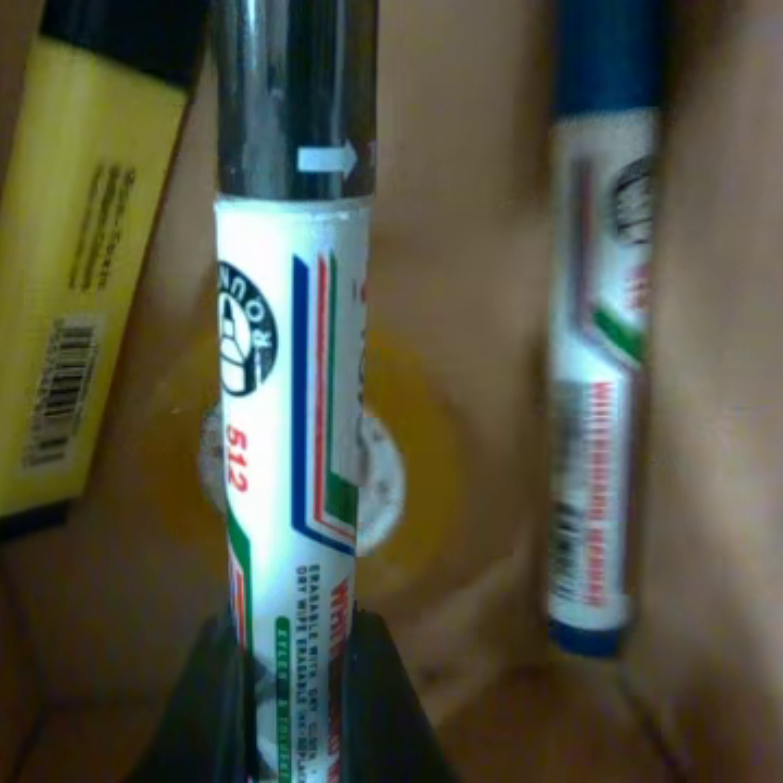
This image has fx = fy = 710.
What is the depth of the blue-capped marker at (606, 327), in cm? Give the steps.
Physical span ≈ 1.6 cm
Edge pixels: (550, 326), (647, 329)
Apparent span = √((647 - 550)² + (329 - 326)²) = 97 px
Depth = focal length · physical span / apparent span = 710 · 1.6 / 97 = 11.7 cm
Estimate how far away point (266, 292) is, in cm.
6.4
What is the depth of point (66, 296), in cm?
11.9
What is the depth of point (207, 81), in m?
0.121
